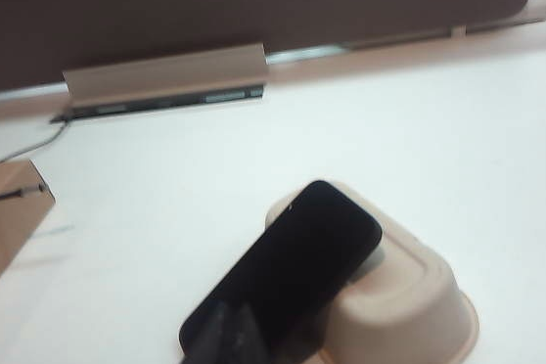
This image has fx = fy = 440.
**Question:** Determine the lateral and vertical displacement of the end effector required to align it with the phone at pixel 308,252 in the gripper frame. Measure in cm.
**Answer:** right by 2.8 / down by 13.8

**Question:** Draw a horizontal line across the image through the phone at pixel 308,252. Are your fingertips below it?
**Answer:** yes

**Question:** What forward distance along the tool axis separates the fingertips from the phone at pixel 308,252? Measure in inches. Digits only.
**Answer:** 6.4

